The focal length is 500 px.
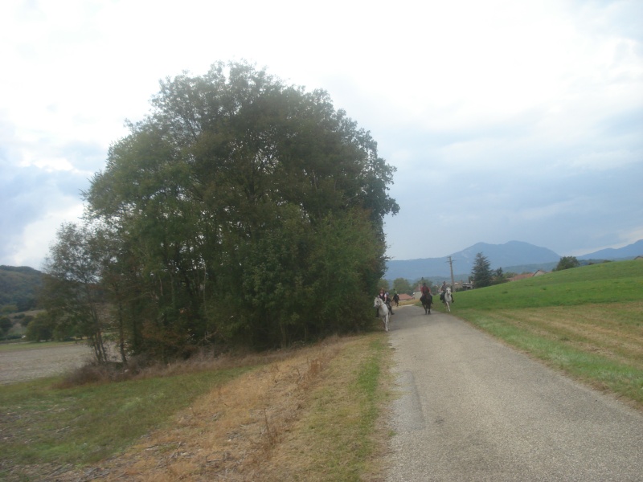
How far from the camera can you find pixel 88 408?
1675cm

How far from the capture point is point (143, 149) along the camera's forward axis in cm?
2623

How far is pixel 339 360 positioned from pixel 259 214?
40.9 feet

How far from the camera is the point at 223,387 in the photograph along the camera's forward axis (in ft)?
51.5

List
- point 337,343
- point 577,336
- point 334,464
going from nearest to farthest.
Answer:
point 334,464 < point 577,336 < point 337,343

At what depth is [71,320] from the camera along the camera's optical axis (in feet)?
87.4

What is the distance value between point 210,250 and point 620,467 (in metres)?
24.2

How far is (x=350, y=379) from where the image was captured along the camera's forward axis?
1155 cm

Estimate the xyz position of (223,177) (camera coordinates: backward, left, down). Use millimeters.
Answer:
(-26500, 5216, -3413)

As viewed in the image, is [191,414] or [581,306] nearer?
[191,414]

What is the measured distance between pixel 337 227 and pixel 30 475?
18.1m

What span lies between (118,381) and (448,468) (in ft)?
71.3

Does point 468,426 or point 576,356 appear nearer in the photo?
point 468,426

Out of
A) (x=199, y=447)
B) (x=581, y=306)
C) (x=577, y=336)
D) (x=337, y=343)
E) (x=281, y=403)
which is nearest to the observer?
(x=199, y=447)

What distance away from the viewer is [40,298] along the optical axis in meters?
26.0

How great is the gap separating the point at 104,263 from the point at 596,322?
23.9 m

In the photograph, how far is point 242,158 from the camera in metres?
26.4

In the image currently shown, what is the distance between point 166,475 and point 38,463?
14.7ft

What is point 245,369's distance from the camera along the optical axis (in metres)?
20.0

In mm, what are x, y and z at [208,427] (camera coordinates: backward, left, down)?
(-10445, 2377, 3934)

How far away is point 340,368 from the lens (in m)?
13.6

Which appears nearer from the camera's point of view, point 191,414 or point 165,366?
point 191,414

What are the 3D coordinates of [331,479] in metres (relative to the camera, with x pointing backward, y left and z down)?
(-5.59, -0.11, 2.69)
